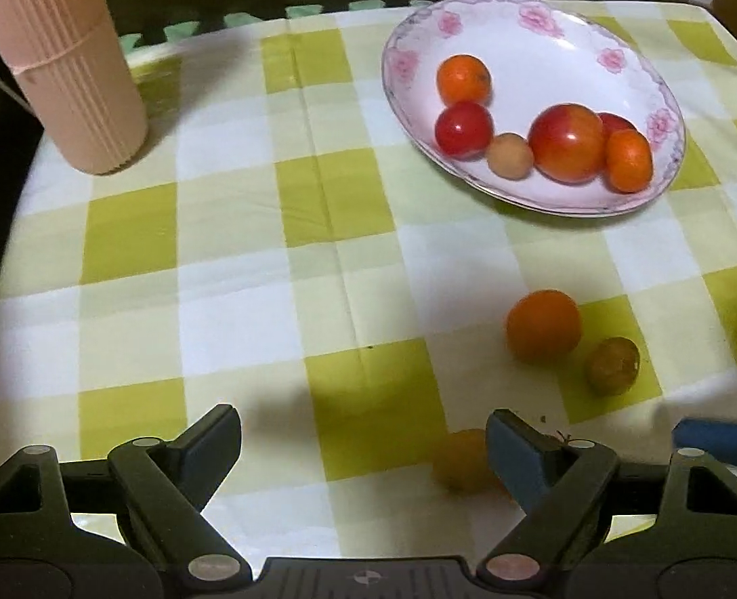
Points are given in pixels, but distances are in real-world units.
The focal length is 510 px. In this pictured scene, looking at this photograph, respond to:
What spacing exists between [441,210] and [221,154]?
0.424 ft

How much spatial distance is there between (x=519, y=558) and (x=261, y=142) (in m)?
0.265

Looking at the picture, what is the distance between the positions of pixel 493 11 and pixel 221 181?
0.705ft

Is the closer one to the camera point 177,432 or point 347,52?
point 177,432

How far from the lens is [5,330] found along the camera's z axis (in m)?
0.223

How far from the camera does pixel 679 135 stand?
0.811 feet

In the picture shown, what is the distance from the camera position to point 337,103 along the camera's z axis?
29.3 cm

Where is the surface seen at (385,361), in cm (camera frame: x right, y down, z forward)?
(0.8, 2.8, 22.8)

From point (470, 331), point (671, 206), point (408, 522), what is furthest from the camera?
point (671, 206)

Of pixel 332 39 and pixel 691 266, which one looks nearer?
pixel 691 266

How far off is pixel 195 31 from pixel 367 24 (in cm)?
12.8

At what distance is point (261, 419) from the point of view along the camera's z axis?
215 millimetres

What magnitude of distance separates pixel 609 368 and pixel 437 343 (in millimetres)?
81

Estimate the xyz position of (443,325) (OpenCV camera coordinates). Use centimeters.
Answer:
(3.5, 1.2, 23.6)

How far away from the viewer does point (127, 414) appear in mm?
211

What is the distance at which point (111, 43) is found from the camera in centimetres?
20.9

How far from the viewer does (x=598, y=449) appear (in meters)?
0.097

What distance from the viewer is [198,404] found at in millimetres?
215

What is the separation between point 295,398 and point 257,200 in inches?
4.28

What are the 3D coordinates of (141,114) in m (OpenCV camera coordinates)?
(-0.134, -0.110, 0.265)

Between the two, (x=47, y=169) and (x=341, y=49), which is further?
(x=341, y=49)

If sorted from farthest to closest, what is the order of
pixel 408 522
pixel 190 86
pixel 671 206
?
pixel 190 86
pixel 671 206
pixel 408 522

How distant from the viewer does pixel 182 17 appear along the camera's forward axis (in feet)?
1.060
